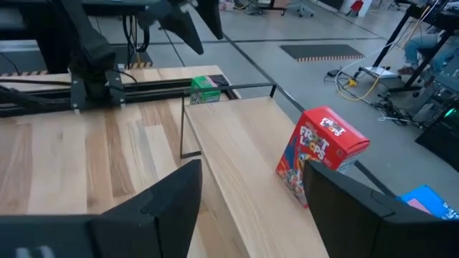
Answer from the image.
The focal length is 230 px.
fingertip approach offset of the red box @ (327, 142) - 0.143 meters
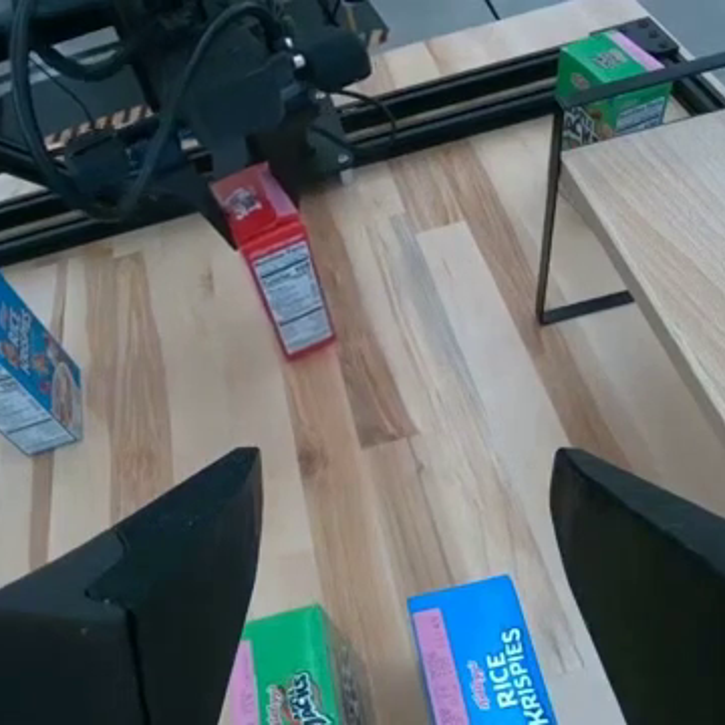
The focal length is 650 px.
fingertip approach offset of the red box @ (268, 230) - 0.314 meters
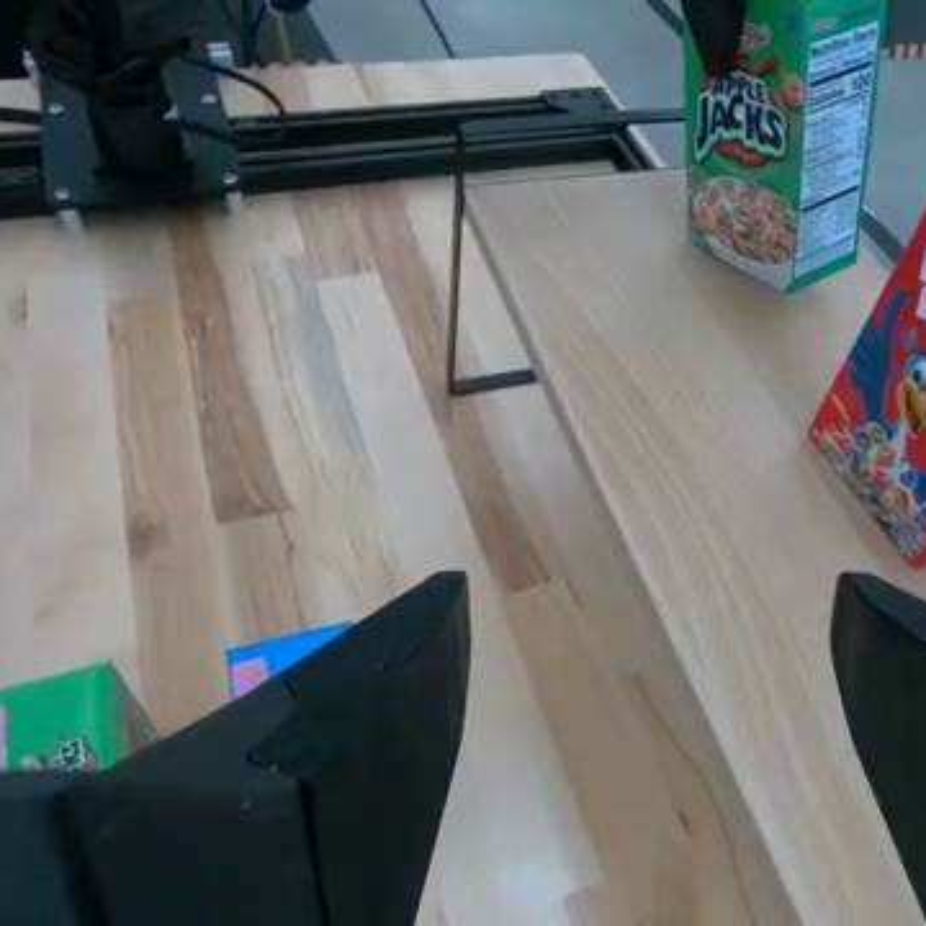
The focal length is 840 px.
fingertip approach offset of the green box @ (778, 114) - 0.266 meters
